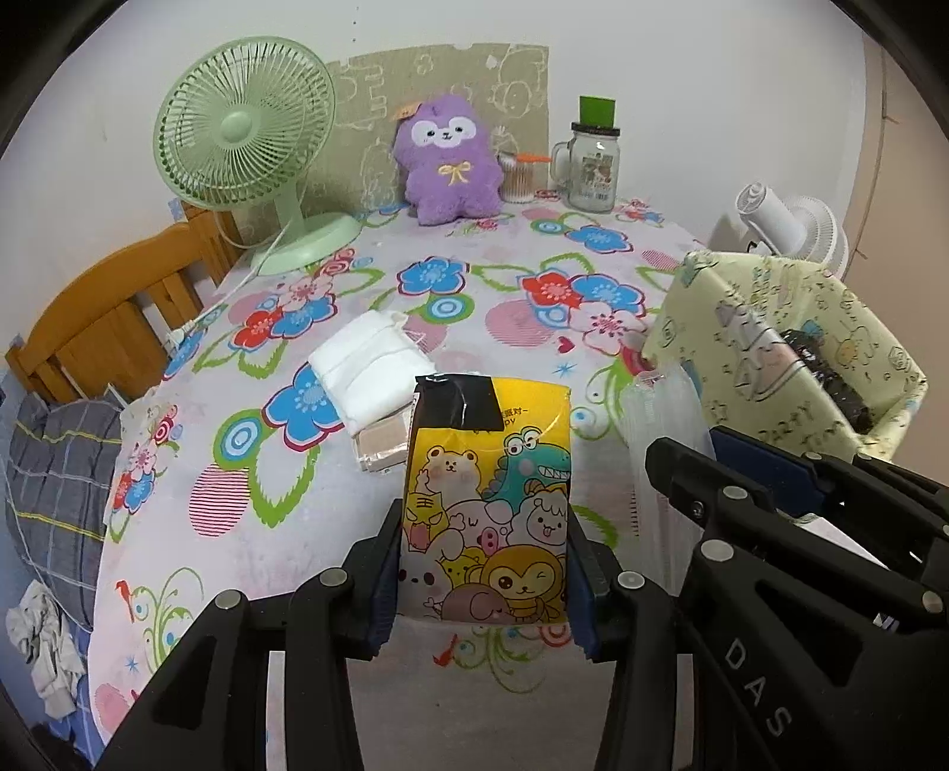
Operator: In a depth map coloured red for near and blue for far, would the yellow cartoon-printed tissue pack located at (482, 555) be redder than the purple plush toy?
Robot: Yes.
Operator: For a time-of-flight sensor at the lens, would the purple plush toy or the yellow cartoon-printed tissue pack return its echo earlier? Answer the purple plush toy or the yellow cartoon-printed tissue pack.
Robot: The yellow cartoon-printed tissue pack.
